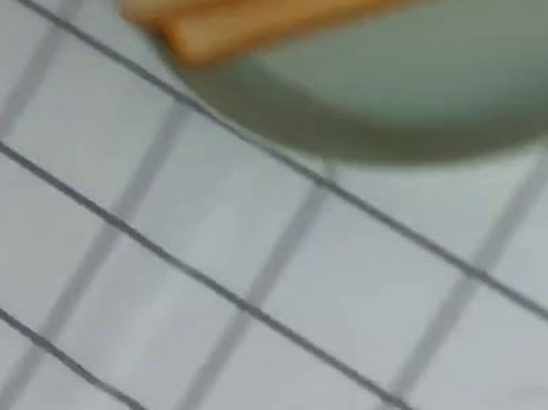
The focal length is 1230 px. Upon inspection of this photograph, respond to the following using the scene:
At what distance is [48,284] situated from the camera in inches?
14.81

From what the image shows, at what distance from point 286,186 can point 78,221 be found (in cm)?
7.0

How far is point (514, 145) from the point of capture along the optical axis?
0.305m

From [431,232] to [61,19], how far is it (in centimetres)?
14.0

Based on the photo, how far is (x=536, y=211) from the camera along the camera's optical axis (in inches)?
12.19

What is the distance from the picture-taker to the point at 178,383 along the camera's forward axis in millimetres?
352

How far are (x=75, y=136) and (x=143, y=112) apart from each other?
0.024 meters

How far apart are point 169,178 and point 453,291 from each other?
3.65 inches

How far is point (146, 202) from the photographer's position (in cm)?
36.2

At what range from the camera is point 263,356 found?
1.112 ft

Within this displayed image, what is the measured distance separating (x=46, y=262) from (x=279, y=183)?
3.18 inches

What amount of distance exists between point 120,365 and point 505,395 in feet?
0.378

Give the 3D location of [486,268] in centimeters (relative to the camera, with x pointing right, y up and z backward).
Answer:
(5.4, -1.6, -31.3)

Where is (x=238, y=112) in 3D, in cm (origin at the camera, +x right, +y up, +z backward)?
(-0.9, 2.5, -33.0)

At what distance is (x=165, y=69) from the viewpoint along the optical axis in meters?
0.365

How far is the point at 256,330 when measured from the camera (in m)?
0.341

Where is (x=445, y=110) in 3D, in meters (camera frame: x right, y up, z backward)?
(0.044, 0.025, -0.317)

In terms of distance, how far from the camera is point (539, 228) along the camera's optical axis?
0.309 metres
